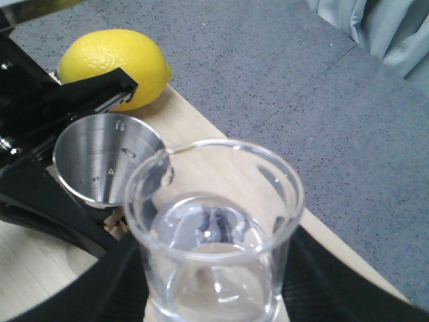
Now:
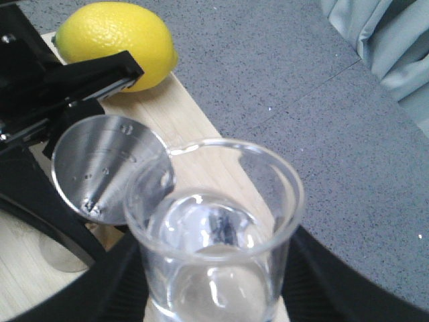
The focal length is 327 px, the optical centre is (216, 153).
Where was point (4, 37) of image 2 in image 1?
[3, 65]
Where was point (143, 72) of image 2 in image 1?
[137, 84]
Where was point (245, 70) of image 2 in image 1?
[242, 74]
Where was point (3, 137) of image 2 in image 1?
[14, 150]
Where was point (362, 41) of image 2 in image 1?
[355, 26]
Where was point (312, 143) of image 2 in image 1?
[320, 130]
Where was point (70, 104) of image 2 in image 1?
[71, 119]
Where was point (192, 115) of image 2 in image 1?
[195, 121]
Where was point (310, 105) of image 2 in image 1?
[313, 95]
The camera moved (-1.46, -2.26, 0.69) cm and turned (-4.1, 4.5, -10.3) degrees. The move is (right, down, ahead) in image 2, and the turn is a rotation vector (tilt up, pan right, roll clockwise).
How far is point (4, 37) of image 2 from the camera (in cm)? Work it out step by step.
In image 1: (3, 65)
Lens distortion: small
Corrected for the turn = (3, 65) rotated by (4.1, -4.5, 10.3) degrees = (-19, -9)
Disparity in y = -9 - 37 = -46 px
Pixels from centre = -9 - 153 = -162 px
Depth = (focal length * move down - pixels from centre * move ahead) / disparity = (327 * (-2.26) - (-162) * 0.69) / (-46) = (-739.02 - (-111.78)) / (-46) = -627.24 / (-46) = 13.6 cm
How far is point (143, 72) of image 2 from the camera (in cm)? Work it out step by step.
In image 1: (137, 84)
Lens distortion: small
Corrected for the turn = (137, 84) rotated by (4.1, -4.5, 10.3) degrees = (124, 41)
Disparity in y = 41 - 72 = -31 px
Pixels from centre = 41 - 153 = -112 px
Depth = (focal length * move down - pixels from centre * move ahead) / disparity = (327 * (-2.26) - (-112) * 0.69) / (-31) = (-739.02 - (-77.28)) / (-31) = -661.74 / (-31) = 21.3 cm
